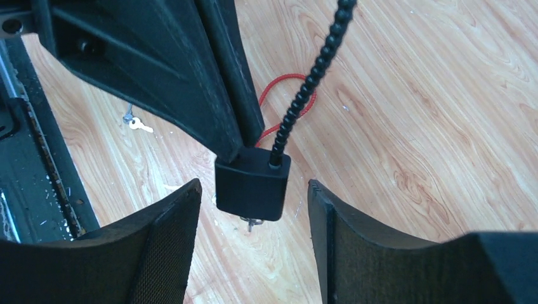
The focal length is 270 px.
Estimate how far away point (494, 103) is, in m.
0.334
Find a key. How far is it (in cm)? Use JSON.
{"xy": [135, 125], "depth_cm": 37.2}
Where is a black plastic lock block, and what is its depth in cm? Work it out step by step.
Pixel: (251, 183)
Endpoints: (215, 176), (286, 188)
Size in pixels = √((286 - 215)² + (188 - 176)²) = 72 px
Real size ≈ 3.2 cm
Depth = focal length × real size / size in pixels = 270 × 3.2 / 72 = 12.0 cm
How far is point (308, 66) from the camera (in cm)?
36.5
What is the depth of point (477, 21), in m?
0.355
